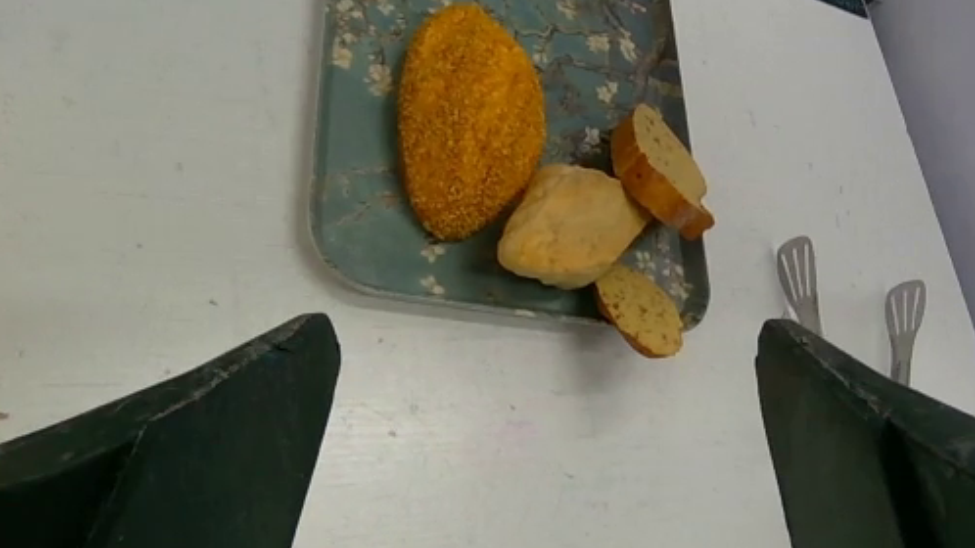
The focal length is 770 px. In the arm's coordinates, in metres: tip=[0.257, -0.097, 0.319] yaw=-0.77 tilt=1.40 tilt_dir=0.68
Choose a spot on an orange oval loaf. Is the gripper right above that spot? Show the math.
Orange oval loaf: pixel (470, 89)
Spot straight below the gripper: (217, 521)
Offset right in the picture ≈ 0.085 m
Offset up in the picture ≈ 0.258 m
Picture right, in the arm's axes = (cos(yaw), sin(yaw)) = (cos(-0.77), sin(-0.77)) = (0.718, -0.696)
Picture up, in the arm's axes = (-sin(yaw), cos(yaw)) = (0.696, 0.718)
Move = offset right * picture right + offset up * picture up = 0.085 * (0.718, -0.696) + 0.258 * (0.696, 0.718) = (0.241, 0.126) m
New position = tip + move = (0.257, -0.097) + (0.241, 0.126) = (0.498, 0.029) m
Distance to move = sqrt(0.241^2 + 0.126^2) = 0.272 m
Lined up (within 0.02 m)? 0.272 >= 0.02, so no
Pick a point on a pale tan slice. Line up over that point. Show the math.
Pale tan slice: pixel (645, 314)
Spot straight below the gripper: (217, 521)
Offset right in the picture ≈ 0.231 m
Offset up in the picture ≈ 0.144 m
Picture right, in the arm's axes = (cos(yaw), sin(yaw)) = (cos(-0.77), sin(-0.77)) = (0.718, -0.696)
Picture up, in the arm's axes = (-sin(yaw), cos(yaw)) = (0.696, 0.718)
Move = offset right * picture right + offset up * picture up = 0.231 * (0.718, -0.696) + 0.144 * (0.696, 0.718) = (0.266, -0.057) m
New position = tip + move = (0.257, -0.097) + (0.266, -0.057) = (0.523, -0.154) m
Distance to move = sqrt(0.266^2 + (-0.057)^2) = 0.272 m
Lined up before the move (within 0.02 m)? 0.272 >= 0.02, so no
